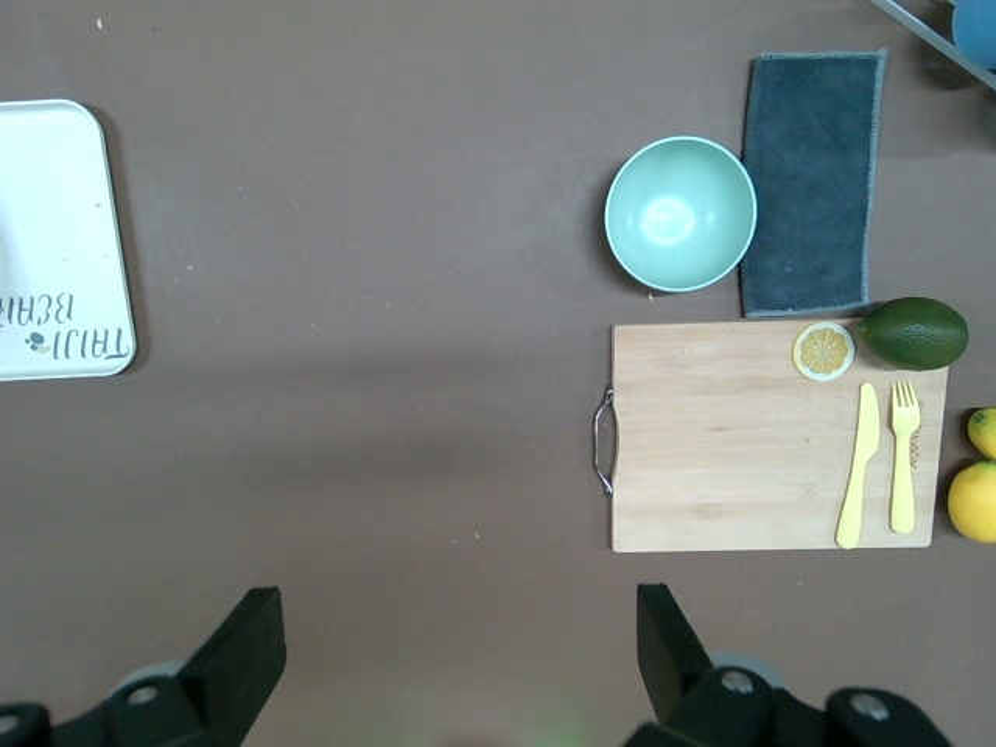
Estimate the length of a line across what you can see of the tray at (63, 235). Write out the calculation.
Real span: about 27.1 cm
Edge pixels: (69, 101), (69, 377)
Apparent span = 377 - 101 = 276 px
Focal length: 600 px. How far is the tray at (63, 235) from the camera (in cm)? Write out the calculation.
Distance from the camera = focal length * real span / apparent span = 600 * 27.1 / 276 = 58.9 cm
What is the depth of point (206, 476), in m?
0.64
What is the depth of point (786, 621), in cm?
64.4
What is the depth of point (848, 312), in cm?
59.0
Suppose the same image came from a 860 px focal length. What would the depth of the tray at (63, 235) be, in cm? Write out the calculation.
Distance from the camera = focal length * real span / apparent span = 860 * 27.1 / 276 = 84.4 cm
